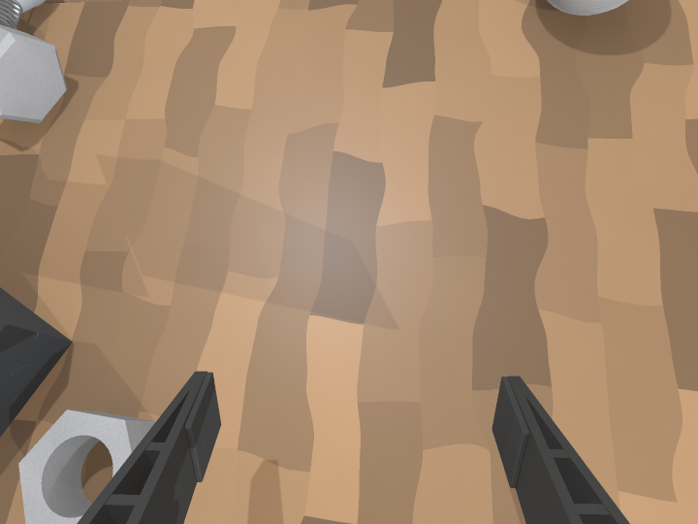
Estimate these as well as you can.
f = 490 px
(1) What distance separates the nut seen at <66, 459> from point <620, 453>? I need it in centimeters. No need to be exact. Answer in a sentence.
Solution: Measured in 3D, the distance from the nut seen at <66, 459> to point <620, 453> is 16 centimetres.
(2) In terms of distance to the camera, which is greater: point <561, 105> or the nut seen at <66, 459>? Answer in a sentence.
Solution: Comparing how far point <561, 105> and the nut seen at <66, 459> are from the camera, the farther is point <561, 105>.
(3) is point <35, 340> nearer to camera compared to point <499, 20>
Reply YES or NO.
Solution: YES
